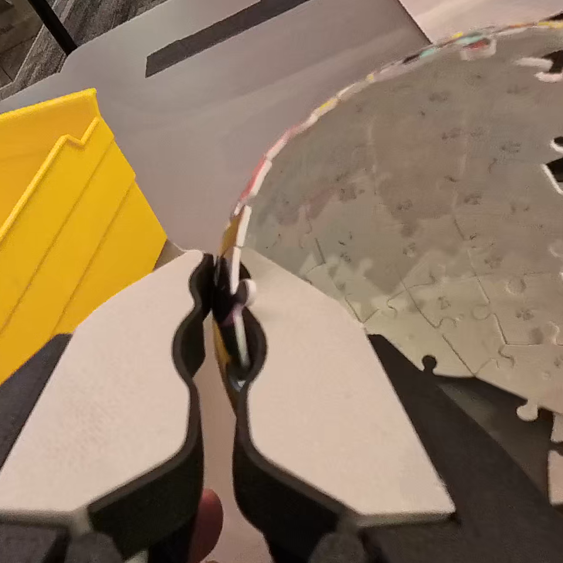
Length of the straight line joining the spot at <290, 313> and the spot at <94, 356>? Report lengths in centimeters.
4 cm
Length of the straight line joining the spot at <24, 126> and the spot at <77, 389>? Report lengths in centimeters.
24 cm
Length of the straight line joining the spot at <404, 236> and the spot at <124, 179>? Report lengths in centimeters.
16 cm
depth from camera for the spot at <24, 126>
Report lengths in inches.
10 in
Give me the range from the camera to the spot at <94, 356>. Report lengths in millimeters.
84 mm
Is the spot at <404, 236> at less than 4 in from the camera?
No
